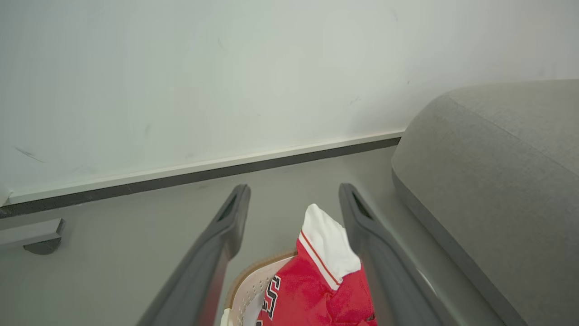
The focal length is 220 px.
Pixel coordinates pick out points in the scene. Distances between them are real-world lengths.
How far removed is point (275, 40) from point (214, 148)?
32.2 cm

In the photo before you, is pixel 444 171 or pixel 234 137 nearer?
pixel 444 171

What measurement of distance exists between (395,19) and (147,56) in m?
0.58

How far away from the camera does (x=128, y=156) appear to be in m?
0.55

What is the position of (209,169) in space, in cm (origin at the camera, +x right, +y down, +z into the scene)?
(-23.6, -1.2, 64.7)

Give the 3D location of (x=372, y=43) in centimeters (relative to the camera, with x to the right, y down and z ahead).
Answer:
(21.5, -33.9, 56.6)

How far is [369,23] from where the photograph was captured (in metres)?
0.53

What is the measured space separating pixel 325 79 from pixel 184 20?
1.153 ft

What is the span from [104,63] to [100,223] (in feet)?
1.29

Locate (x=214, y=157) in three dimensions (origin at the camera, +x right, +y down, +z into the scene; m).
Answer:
(-0.220, -0.047, 0.640)

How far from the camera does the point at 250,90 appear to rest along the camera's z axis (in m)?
0.55

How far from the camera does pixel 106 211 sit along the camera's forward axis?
0.58 m

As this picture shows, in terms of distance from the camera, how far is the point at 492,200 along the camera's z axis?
37.0cm

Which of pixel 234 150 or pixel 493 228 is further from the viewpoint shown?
pixel 234 150

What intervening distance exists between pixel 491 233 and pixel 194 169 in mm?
692

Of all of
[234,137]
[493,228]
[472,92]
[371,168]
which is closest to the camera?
[493,228]

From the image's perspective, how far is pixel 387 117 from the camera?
0.76m

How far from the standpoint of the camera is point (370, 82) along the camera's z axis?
0.64 meters

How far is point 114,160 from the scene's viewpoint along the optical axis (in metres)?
0.55

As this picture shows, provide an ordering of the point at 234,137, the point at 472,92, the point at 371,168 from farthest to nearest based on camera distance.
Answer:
the point at 371,168 → the point at 234,137 → the point at 472,92

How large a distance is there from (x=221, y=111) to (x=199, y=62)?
0.12 meters

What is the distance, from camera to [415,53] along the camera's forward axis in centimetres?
62.4

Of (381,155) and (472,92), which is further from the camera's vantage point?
(381,155)
